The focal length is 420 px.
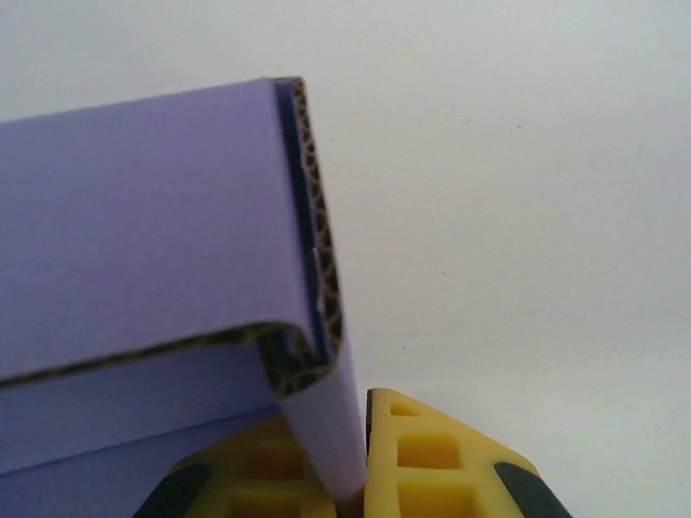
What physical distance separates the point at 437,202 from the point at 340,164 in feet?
0.140

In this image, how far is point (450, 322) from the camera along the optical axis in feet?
0.536

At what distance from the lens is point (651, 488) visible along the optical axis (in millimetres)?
163

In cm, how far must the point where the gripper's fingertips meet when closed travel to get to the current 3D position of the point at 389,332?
6.6

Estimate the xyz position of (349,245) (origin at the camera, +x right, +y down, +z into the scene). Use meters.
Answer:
(0.000, -0.005, 0.162)

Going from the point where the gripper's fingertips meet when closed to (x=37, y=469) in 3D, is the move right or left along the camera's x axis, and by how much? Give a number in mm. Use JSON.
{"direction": "left", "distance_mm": 97}

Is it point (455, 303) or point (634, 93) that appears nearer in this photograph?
point (455, 303)

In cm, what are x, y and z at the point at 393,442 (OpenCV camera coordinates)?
(0.8, 3.1, 7.0)

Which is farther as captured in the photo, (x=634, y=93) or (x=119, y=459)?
(x=634, y=93)

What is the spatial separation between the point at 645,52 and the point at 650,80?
16 millimetres

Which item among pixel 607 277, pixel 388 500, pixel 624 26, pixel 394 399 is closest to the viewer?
pixel 388 500

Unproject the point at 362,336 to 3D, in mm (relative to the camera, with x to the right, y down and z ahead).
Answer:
(5, 29, 155)

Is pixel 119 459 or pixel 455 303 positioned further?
pixel 455 303

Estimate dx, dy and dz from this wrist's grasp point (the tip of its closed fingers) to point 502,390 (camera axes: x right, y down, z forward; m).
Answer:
(0.058, 0.015, 0.068)

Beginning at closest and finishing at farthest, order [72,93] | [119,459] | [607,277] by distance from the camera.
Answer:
[119,459]
[72,93]
[607,277]

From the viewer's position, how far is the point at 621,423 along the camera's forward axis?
0.167 meters

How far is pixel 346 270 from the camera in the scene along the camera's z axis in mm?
160

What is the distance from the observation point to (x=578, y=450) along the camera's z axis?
16.2 cm

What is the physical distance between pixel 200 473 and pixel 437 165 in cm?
14.8

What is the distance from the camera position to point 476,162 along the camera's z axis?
0.181 m

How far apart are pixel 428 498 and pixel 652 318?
173 mm

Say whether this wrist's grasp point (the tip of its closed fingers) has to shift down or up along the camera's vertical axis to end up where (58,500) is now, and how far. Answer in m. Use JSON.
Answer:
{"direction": "down", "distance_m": 0.039}

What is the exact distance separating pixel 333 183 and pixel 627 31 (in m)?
0.180

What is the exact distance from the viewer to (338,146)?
170 mm

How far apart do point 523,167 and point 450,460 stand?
0.151 m

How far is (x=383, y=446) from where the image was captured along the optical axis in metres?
0.069

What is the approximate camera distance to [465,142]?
0.598 feet
